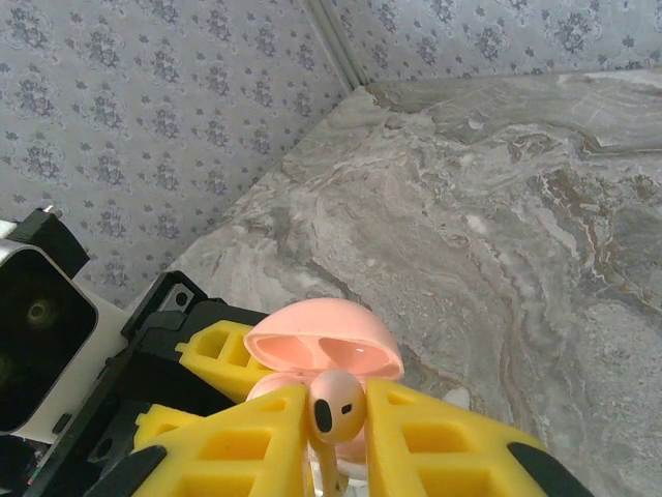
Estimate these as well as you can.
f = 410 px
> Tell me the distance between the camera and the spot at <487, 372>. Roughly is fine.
Somewhere near 30 cm.
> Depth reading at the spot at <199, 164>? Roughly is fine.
Looks like 71 cm.
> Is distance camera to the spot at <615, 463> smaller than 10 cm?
Nope.
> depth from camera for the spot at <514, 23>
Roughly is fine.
The spot at <514, 23> sits about 52 cm away.
